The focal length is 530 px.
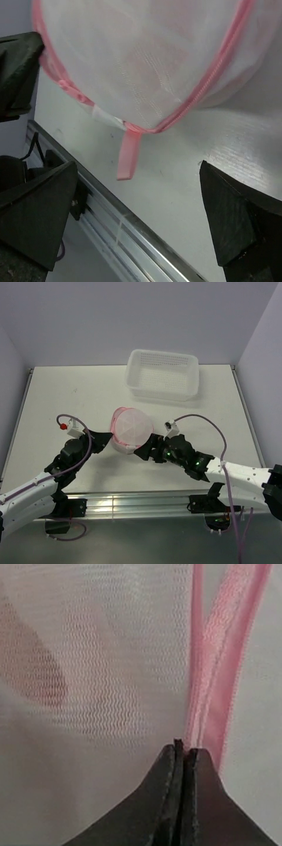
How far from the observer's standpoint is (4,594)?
190 mm

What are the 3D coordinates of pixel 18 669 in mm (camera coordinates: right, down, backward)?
(-40, -12, -183)

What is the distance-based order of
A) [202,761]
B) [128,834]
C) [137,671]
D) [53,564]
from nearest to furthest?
[128,834], [202,761], [137,671], [53,564]

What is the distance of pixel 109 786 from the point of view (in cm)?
17.0

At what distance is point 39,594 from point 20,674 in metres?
0.03

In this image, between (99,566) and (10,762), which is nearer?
(99,566)

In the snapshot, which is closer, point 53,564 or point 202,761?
point 202,761

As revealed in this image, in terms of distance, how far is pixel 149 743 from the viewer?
0.16m

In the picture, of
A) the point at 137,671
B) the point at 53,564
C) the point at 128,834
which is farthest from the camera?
the point at 53,564

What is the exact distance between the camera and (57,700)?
0.566ft

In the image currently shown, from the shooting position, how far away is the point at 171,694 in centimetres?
15.2

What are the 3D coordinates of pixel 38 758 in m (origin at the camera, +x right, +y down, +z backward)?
(-0.034, 0.018, -0.186)

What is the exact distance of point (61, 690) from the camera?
0.565 ft

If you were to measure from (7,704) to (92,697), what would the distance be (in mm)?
35

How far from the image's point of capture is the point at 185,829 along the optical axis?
9.0 centimetres

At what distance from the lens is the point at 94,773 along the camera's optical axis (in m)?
0.17

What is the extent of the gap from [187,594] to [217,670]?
0.02m

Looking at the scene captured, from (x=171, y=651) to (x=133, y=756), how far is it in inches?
1.32

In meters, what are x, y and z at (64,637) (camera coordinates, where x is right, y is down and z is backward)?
(-0.024, -0.022, -0.174)

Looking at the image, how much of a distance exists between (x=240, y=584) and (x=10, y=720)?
0.294ft

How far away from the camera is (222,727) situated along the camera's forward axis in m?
0.15

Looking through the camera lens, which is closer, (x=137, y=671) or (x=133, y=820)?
(x=133, y=820)

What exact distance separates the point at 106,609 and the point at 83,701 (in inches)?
1.15
